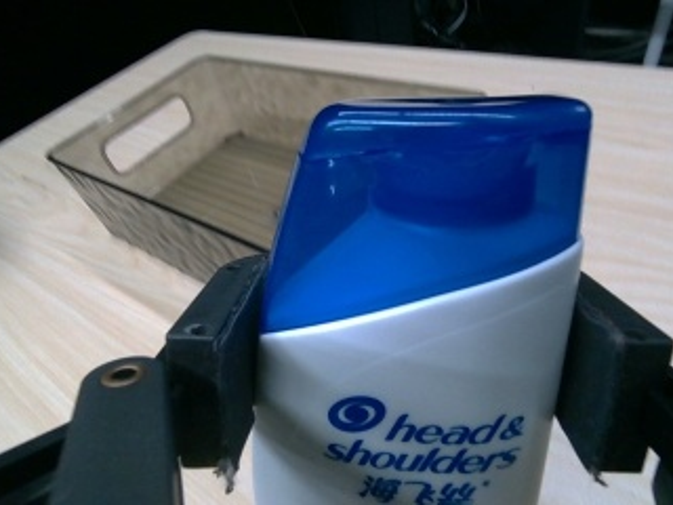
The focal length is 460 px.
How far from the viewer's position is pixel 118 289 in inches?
12.92

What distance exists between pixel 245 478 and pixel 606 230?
0.244 m

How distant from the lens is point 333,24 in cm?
143.2

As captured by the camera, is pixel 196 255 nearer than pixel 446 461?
No

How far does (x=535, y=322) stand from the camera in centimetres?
7.2

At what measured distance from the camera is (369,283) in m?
0.072

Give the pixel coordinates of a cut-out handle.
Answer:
(146,133)

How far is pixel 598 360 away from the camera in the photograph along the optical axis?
7.2 cm

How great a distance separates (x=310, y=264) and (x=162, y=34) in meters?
1.187

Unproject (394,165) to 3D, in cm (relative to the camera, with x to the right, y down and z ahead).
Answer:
(0.9, -1.3, 6.9)

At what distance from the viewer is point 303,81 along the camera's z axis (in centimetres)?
34.4

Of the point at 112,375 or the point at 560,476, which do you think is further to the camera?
the point at 560,476

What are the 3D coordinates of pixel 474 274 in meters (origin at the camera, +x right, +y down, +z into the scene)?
(0.021, 0.003, 0.070)

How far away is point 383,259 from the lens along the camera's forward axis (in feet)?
0.236

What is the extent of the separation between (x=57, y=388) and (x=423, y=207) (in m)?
0.291

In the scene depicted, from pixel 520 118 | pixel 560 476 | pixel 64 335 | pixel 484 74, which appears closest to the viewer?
pixel 520 118

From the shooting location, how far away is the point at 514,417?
0.076 metres
